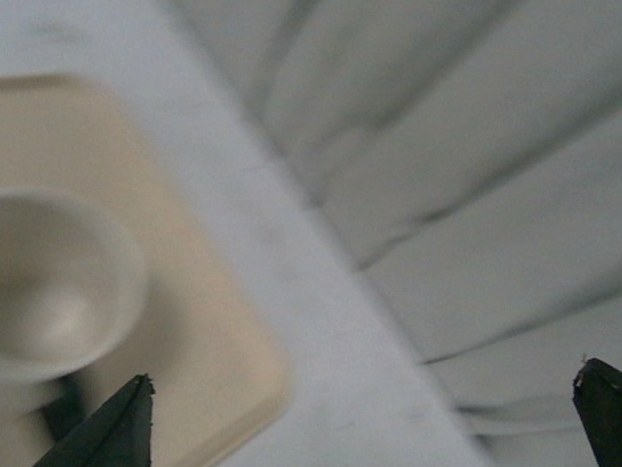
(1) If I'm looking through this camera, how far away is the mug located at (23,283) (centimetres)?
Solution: 30.0 centimetres
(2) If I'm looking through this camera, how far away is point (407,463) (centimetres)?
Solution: 40.8 centimetres
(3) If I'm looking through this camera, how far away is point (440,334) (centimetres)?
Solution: 42.9 centimetres
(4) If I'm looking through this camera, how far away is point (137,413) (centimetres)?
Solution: 8.8 centimetres
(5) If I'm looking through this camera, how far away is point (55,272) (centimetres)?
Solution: 30.1 centimetres
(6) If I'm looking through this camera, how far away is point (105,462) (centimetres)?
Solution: 7.7 centimetres
